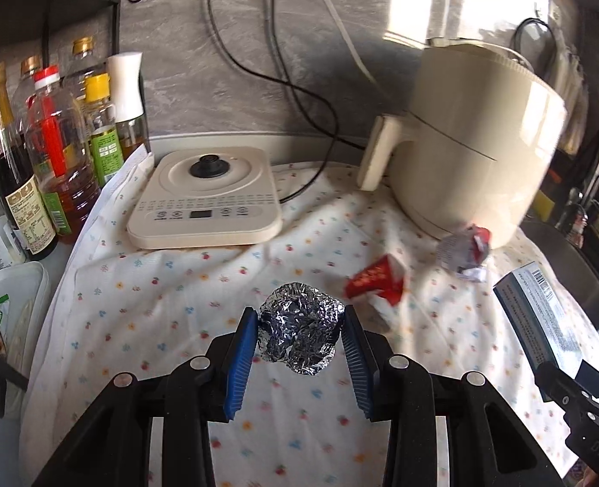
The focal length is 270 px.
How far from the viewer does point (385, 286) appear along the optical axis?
0.22 m

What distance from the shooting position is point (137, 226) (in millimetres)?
241

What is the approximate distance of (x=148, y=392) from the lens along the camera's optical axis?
6.1 centimetres

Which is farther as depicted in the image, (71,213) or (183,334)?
(71,213)

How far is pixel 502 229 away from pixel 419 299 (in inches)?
7.33

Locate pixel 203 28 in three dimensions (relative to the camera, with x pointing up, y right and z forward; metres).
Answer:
(0.324, -0.143, 0.279)

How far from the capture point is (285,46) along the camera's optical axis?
326mm

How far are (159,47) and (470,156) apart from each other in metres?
0.46

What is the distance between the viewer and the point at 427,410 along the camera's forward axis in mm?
50

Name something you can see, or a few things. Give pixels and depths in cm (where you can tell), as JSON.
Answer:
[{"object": "foil ball", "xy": [300, 335], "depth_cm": 10.9}, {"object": "plastic tub", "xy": [1, 316]}, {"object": "flowered cloth", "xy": [169, 299], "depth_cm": 21.1}]

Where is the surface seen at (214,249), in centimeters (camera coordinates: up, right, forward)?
(-0.6, -8.5, 25.6)

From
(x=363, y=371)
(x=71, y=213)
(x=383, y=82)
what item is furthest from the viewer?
(x=383, y=82)

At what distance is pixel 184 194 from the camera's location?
29.3cm

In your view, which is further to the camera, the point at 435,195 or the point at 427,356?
the point at 435,195

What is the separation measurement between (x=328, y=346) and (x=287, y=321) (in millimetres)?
22

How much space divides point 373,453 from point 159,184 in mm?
367

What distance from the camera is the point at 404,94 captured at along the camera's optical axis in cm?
40.2

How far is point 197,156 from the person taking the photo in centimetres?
37.7
